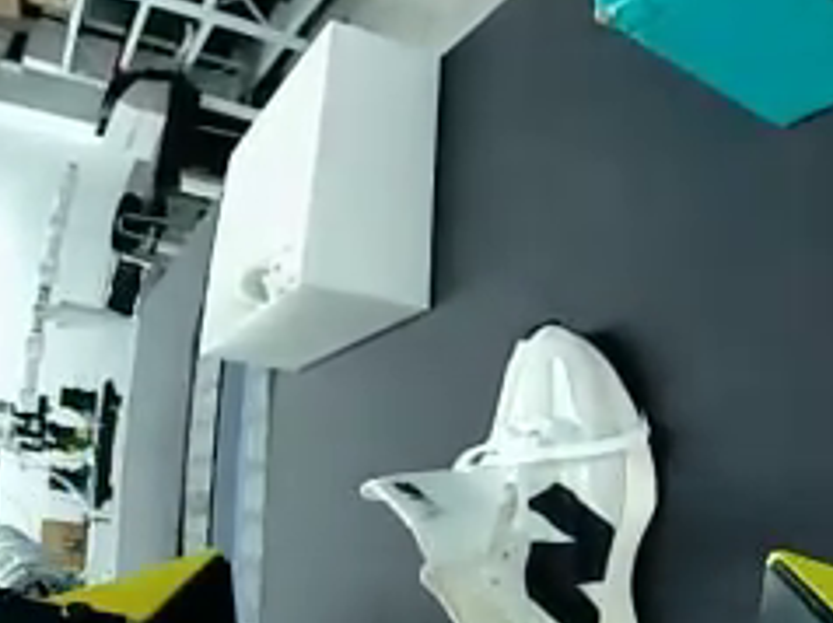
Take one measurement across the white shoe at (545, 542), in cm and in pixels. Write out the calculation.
Real size ≈ 15.0 cm
Endpoints: (424, 581), (651, 510)
Size in the image = √((651 − 424)² + (581 − 510)²) = 238 px
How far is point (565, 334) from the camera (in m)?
0.495
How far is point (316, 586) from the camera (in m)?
0.844
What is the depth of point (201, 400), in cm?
150.8
